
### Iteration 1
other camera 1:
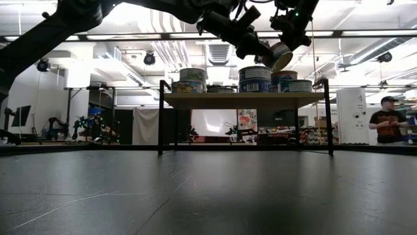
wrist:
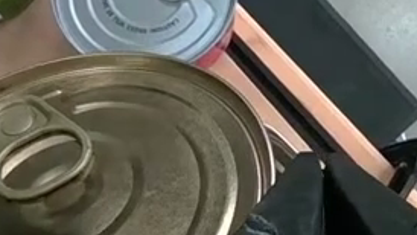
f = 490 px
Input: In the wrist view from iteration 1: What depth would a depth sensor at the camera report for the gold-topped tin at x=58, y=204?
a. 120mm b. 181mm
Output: a.
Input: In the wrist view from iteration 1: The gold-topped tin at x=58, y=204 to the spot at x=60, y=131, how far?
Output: 16mm.

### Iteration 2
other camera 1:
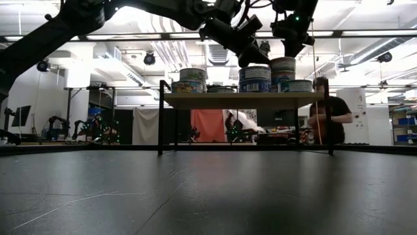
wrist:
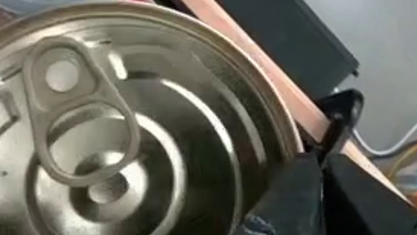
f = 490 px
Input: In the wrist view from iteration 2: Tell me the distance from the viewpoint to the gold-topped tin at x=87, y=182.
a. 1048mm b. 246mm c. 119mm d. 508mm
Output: c.
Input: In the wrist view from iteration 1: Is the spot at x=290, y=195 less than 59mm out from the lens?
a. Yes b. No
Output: b.
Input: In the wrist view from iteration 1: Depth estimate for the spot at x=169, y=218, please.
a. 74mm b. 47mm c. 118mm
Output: c.
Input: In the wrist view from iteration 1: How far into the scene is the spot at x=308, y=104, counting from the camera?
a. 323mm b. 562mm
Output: a.
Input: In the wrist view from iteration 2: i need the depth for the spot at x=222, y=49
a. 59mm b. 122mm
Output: b.
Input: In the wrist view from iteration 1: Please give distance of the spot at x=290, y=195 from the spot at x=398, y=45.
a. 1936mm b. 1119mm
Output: b.
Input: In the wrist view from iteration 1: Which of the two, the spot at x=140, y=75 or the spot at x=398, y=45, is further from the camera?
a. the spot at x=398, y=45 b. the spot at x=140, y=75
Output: a.
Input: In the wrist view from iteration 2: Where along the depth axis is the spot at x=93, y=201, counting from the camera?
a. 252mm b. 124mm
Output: b.
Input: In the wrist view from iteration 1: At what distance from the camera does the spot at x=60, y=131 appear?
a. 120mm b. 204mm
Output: a.
